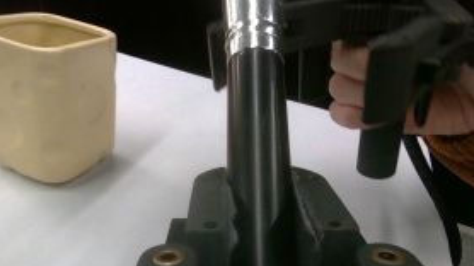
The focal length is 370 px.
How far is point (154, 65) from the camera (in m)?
0.57
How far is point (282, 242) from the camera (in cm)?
8.5
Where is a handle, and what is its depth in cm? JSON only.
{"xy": [256, 183], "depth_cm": 8.7}
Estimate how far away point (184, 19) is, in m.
0.87
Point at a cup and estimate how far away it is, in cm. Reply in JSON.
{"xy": [43, 94], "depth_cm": 24.3}
